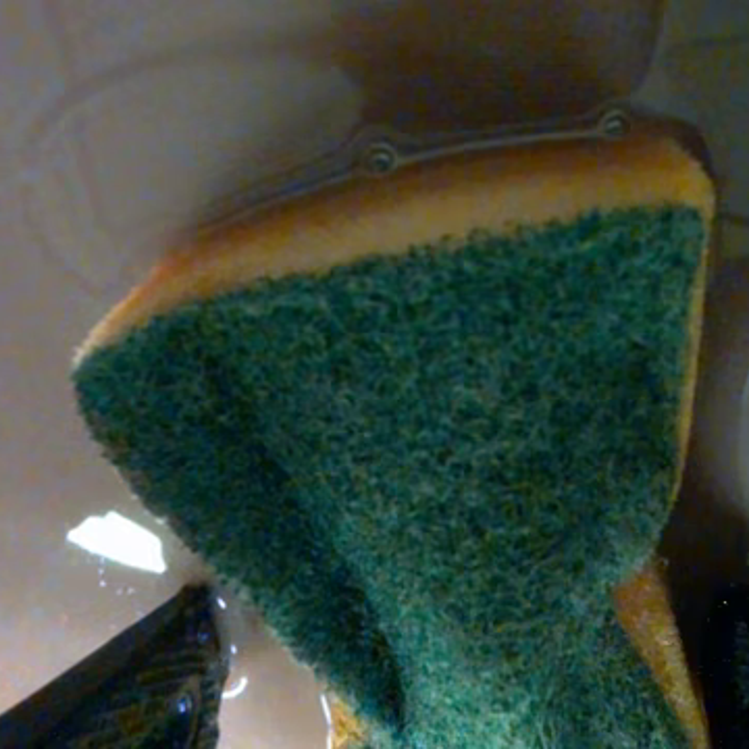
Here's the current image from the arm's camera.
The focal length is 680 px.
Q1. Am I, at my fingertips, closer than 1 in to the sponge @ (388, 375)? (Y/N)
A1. N

